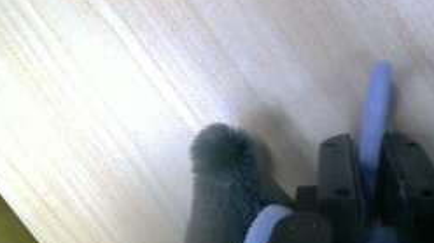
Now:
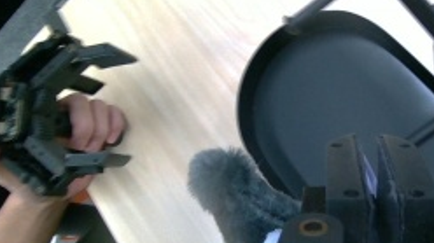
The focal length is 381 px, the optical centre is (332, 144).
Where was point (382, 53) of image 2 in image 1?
out of view
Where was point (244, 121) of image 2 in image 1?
out of view
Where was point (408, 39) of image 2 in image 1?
out of view
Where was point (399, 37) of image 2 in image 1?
out of view
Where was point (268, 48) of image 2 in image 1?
out of view
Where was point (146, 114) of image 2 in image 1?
out of view
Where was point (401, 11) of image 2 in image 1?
out of view
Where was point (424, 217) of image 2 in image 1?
on the gripper
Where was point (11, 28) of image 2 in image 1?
out of view
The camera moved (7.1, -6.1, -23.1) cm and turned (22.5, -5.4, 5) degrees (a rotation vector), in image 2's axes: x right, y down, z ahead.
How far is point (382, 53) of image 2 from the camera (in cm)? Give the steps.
In image 1: out of view, so can't triangulate
Estimated depth ≈ 32.5 cm
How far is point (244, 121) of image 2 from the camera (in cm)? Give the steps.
In image 1: out of view, so can't triangulate
Estimated depth ≈ 33.5 cm
